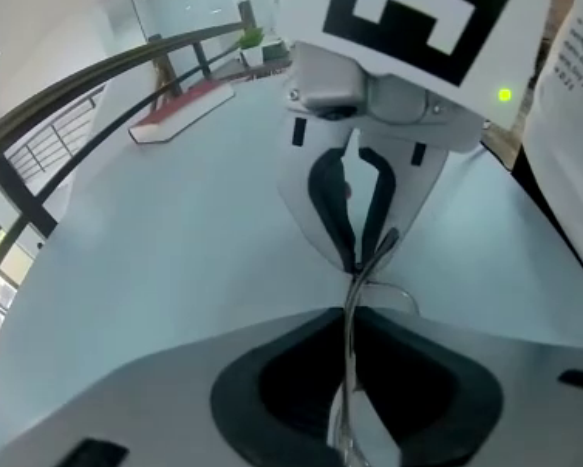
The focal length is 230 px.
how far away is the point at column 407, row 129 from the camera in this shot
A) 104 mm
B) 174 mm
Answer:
A) 104 mm
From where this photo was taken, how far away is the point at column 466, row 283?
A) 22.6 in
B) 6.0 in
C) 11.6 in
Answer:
B) 6.0 in
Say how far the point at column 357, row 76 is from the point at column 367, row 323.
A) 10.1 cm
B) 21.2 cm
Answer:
A) 10.1 cm
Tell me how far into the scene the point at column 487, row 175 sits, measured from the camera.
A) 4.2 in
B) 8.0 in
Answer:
B) 8.0 in
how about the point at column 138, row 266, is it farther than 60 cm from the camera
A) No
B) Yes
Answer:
A) No
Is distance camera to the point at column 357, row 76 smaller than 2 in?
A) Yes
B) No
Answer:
B) No
